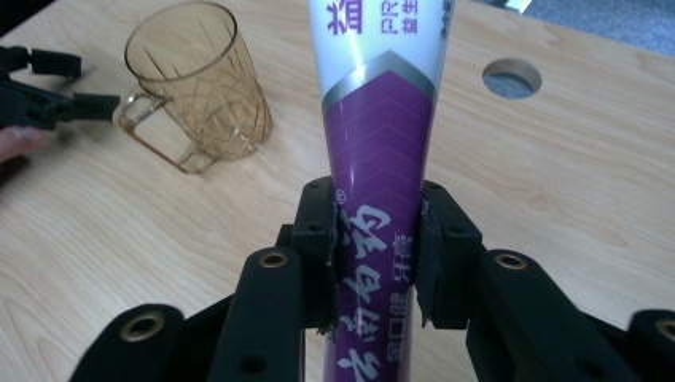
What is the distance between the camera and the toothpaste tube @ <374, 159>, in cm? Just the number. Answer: 8.1
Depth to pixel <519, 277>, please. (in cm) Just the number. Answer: 6.5
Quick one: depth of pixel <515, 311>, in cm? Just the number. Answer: 5.7
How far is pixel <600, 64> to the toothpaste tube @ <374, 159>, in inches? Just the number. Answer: 13.2
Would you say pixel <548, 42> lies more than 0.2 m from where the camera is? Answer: yep
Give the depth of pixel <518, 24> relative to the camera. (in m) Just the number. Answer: 0.340
